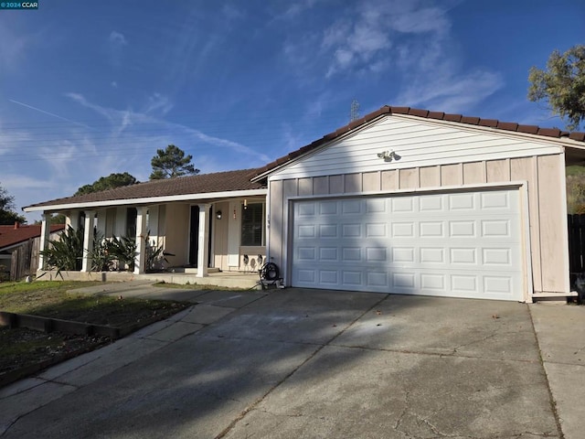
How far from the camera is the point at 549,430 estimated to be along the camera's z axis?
3.05 metres

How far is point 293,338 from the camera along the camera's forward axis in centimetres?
597

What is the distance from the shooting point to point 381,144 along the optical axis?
344 inches

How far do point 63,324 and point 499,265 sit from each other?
835 cm

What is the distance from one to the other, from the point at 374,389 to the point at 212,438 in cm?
169

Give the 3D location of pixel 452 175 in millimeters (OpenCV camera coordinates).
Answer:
(3235, -899, 7973)

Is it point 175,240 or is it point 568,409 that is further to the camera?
point 175,240

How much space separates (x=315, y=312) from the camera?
733 cm

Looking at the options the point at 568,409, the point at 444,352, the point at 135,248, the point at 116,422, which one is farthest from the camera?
the point at 135,248

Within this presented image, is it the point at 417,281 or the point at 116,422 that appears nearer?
the point at 116,422

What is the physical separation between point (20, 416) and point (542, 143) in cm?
891

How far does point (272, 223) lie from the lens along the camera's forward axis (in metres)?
9.93

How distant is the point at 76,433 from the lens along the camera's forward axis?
382cm

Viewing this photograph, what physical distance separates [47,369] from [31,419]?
165 cm

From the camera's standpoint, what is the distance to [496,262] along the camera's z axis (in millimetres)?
7457

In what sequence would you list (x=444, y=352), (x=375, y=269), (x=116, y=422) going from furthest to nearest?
(x=375, y=269) > (x=444, y=352) > (x=116, y=422)

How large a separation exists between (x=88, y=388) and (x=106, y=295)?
5771 millimetres

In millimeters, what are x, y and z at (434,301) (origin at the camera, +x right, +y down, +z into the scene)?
(2729, 1571, 7547)

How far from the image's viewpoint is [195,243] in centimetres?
1495

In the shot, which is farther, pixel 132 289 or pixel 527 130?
pixel 132 289

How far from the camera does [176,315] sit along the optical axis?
26.0ft

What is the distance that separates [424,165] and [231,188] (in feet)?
18.4

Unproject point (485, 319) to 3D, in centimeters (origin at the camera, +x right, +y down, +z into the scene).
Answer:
(303, 157, 616)
